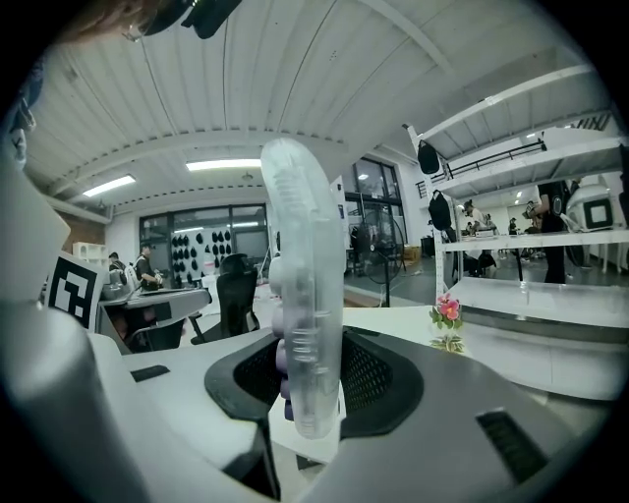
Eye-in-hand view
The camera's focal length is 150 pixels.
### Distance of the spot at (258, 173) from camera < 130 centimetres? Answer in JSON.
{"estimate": false}

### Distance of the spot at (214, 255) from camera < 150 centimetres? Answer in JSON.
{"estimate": false}

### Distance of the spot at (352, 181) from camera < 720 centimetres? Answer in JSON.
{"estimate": true}

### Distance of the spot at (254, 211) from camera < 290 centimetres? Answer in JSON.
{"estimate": false}

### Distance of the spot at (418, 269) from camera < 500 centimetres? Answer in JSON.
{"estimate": true}

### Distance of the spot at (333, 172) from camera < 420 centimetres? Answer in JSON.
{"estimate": true}

